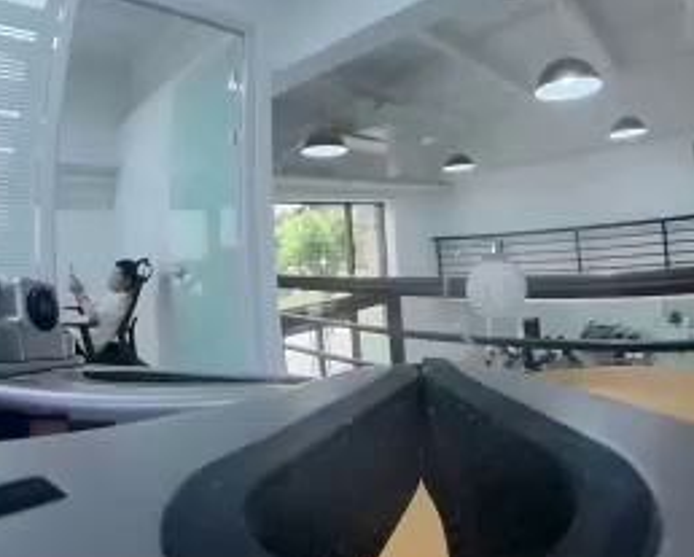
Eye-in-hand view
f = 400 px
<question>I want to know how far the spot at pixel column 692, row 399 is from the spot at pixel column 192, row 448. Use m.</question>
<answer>1.04 metres</answer>
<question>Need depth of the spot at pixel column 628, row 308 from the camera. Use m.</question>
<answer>5.80 metres</answer>
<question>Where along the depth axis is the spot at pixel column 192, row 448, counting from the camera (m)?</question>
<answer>0.07 metres</answer>
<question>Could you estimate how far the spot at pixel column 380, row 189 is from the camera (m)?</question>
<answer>6.12 metres</answer>
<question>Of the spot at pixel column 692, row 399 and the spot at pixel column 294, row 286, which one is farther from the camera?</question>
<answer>the spot at pixel column 294, row 286</answer>
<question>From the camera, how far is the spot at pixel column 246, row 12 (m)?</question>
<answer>1.92 metres</answer>
